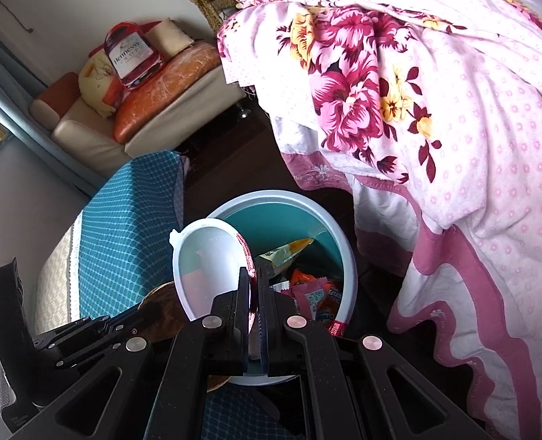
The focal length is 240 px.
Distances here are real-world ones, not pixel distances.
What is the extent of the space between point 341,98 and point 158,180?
39.8cm

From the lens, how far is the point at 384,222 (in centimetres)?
32.0

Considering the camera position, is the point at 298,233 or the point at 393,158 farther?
the point at 298,233

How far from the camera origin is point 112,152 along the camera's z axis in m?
0.940

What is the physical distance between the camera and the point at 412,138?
0.506ft

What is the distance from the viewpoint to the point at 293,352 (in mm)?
68

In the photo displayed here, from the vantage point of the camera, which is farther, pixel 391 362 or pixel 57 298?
pixel 57 298

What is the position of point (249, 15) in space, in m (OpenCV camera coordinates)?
(-0.035, -0.433, 0.380)

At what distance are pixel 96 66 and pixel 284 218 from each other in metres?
1.482

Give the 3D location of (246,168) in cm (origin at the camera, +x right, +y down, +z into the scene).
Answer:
(-10.9, -22.9, 105.7)

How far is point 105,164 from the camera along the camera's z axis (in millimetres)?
952

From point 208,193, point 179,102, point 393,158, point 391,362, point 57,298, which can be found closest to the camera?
point 391,362

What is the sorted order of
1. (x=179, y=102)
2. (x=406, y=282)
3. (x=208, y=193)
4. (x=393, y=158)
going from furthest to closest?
(x=208, y=193)
(x=179, y=102)
(x=406, y=282)
(x=393, y=158)

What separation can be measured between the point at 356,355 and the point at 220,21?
1625 mm

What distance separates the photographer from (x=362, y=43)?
0.175 meters

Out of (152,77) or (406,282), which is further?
(152,77)

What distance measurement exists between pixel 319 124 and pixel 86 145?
108.6cm

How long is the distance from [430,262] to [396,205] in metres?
0.100

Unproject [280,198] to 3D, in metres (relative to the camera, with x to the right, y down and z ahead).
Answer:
(0.012, -0.027, 0.298)

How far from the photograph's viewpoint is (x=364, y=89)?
0.593ft

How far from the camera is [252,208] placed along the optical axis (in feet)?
1.078

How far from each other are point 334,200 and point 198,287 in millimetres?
587

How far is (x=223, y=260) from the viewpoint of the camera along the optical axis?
12.6 centimetres
